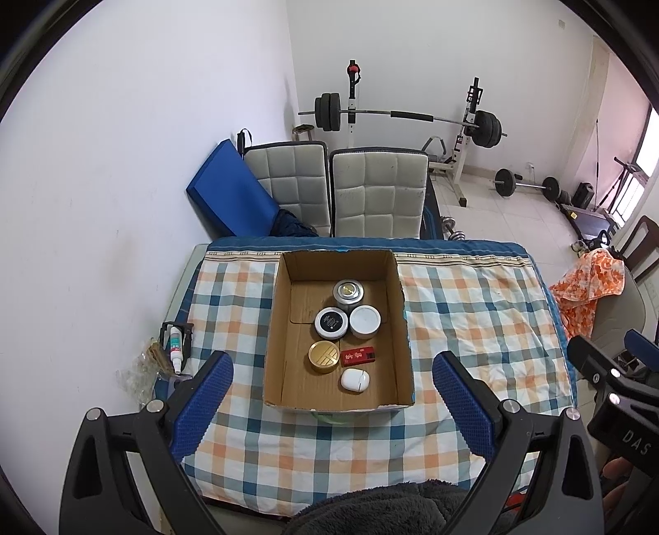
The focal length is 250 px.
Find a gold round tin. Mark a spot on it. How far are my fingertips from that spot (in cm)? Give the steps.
Where the fingertips would meet: pixel (331, 344), depth ~ 13.1 cm
Gold round tin: pixel (325, 355), depth ~ 49.5 cm
Forward = object depth - fingertip depth = 49.5 - 13.1 = 36.4 cm
Right of the fingertips ~ -1.2 cm
Down from the fingertips ~ 12.0 cm
Distance = sqrt(forward**2 + right**2 + down**2) = sqrt(36.4**2 + (-1.2)**2 + 12.0**2) = 38.3 cm
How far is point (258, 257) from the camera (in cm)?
68.7
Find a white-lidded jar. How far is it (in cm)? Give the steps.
Pixel: (364, 322)
Edge pixels: (349, 322), (381, 322)
Size in the image = 381 - 349 = 32 px
True size ~ 6.8 cm
Distance from the camera = focal length * true size / size in the image = 250 * 6.8 / 32 = 53.1 cm
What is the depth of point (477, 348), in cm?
50.7
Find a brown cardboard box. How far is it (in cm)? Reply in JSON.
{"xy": [292, 380], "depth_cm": 49.1}
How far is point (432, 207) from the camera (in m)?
1.674
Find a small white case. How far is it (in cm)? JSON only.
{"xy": [354, 379], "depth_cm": 46.6}
